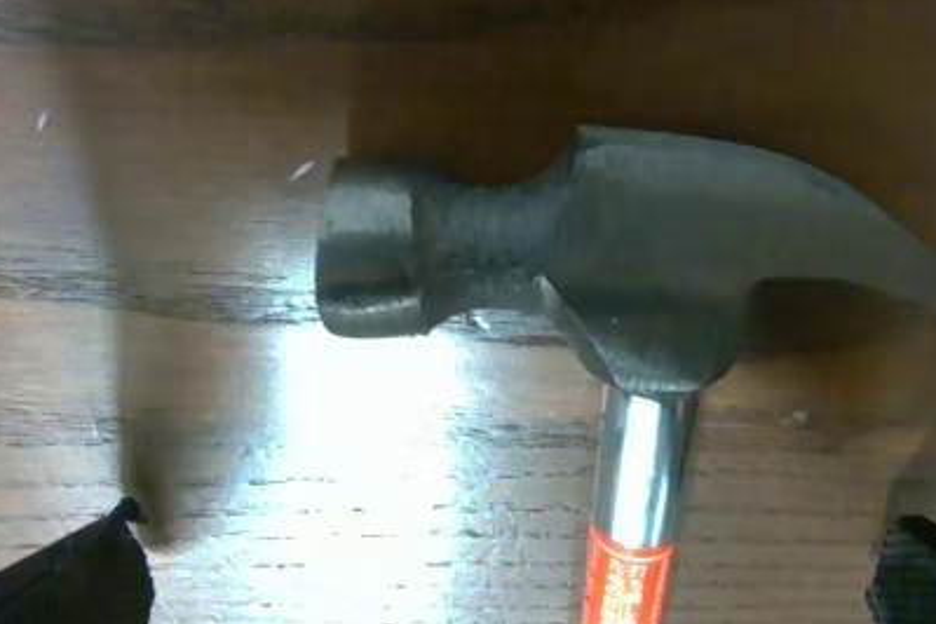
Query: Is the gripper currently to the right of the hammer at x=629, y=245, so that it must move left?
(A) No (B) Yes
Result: A
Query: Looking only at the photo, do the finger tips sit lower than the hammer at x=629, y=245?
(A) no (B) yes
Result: B
